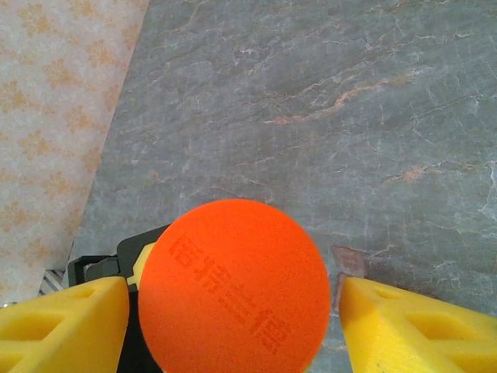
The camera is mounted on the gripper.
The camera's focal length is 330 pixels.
> Work out how far the orange cap at 234,299 is from the camera's viewpoint. Measure in metres. Just the number.
0.082
